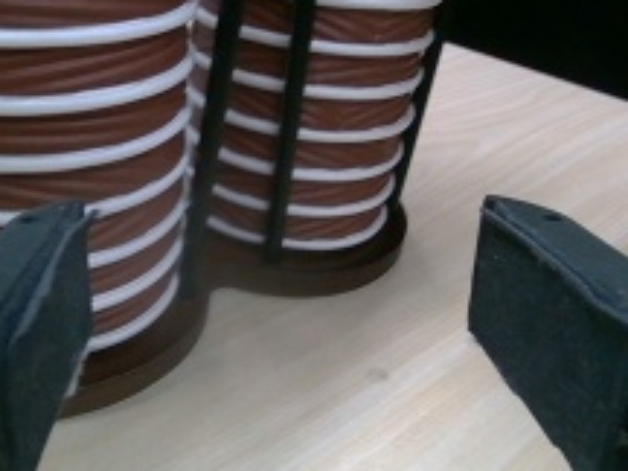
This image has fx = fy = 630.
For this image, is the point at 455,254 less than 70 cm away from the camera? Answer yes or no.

yes

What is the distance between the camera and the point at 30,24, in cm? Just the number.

11.9

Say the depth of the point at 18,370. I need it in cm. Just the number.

6.8

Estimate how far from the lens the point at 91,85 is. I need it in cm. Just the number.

13.2

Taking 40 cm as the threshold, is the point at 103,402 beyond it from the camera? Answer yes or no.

no

